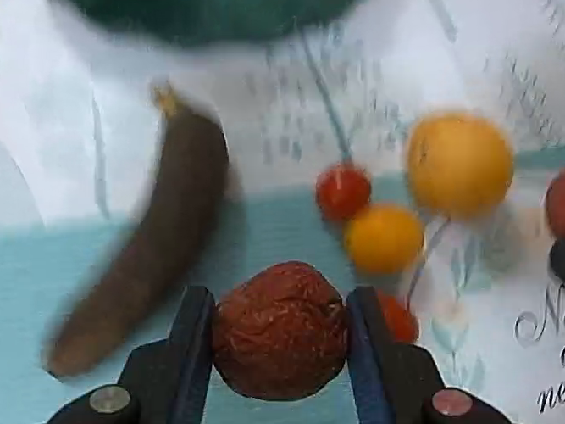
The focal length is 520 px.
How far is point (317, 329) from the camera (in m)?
0.105
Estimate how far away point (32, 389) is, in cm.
20.2
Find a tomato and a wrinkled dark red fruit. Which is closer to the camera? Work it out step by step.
Tomato: pixel (343, 192), depth ~ 23.4 cm
Wrinkled dark red fruit: pixel (279, 331), depth ~ 10.3 cm
Depths: 10.3 < 23.4
Answer: wrinkled dark red fruit
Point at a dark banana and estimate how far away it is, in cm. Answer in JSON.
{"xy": [152, 247], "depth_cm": 20.6}
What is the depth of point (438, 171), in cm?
22.8
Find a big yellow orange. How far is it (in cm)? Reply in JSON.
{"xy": [459, 164], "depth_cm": 22.3}
